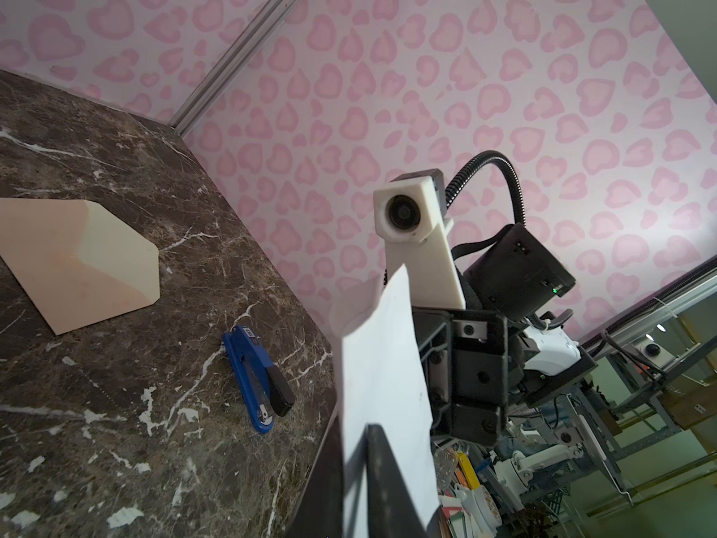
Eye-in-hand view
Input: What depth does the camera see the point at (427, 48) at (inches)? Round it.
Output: 27 inches
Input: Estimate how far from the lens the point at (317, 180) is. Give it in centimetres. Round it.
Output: 76 centimetres
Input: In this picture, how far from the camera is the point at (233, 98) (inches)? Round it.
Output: 30 inches
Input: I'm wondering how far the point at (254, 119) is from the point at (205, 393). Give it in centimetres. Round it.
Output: 63 centimetres
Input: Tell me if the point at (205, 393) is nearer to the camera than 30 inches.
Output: yes
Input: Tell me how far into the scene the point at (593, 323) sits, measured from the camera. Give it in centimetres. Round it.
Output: 72 centimetres
